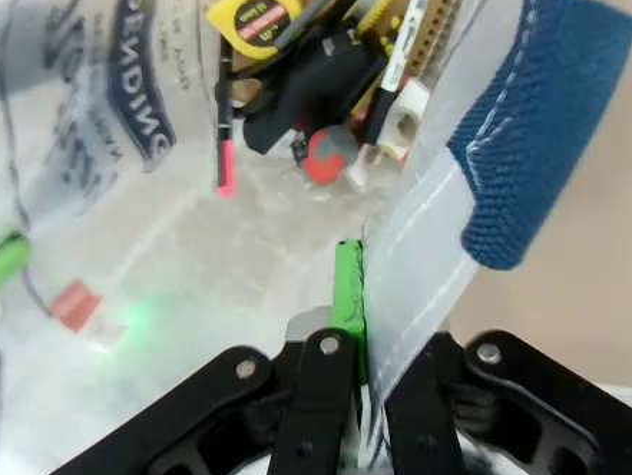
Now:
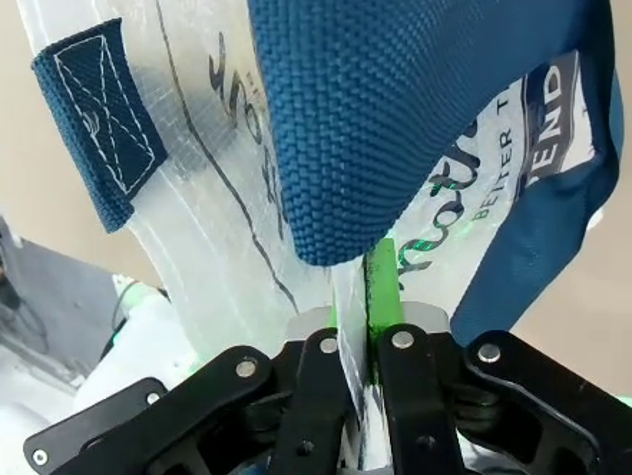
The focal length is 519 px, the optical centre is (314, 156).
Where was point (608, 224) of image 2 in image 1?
hidden
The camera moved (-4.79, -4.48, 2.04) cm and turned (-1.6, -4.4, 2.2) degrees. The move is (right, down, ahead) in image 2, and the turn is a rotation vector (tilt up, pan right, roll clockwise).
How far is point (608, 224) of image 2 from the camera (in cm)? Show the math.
In image 1: hidden, so can't triangulate
Estimated depth ≈ 35.4 cm
